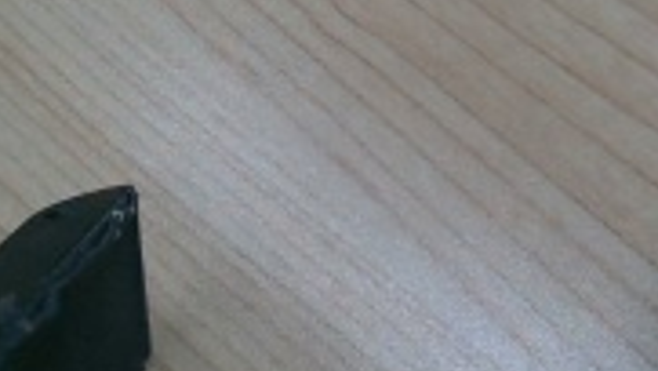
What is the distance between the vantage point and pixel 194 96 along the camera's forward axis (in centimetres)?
12.4

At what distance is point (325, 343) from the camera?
104 mm

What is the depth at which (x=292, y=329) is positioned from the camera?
4.12 inches

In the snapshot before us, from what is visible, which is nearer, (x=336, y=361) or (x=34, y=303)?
(x=34, y=303)

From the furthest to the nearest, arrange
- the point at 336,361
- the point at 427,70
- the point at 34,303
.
the point at 427,70 > the point at 336,361 > the point at 34,303

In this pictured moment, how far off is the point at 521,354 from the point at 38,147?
0.250 feet

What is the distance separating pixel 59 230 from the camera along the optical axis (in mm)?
81

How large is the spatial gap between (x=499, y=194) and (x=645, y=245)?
2.1 cm

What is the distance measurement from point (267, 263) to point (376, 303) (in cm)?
1.6

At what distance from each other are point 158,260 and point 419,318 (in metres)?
0.04

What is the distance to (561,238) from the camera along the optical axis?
0.11 m

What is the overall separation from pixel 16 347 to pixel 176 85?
6.6 centimetres

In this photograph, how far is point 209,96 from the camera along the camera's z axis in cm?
12.3

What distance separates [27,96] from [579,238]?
0.282 feet

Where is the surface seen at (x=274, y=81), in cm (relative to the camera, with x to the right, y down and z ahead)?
(-0.8, -1.6, 12.4)

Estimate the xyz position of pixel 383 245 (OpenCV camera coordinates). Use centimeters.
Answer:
(0.8, 0.8, 11.0)

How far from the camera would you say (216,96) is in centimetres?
12.3

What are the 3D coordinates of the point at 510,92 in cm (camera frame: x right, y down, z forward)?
(2.8, -1.4, 12.0)

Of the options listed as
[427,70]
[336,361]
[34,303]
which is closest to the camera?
[34,303]

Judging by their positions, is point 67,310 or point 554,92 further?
point 554,92

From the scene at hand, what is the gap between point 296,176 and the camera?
0.379 ft

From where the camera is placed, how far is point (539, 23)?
12.6 centimetres
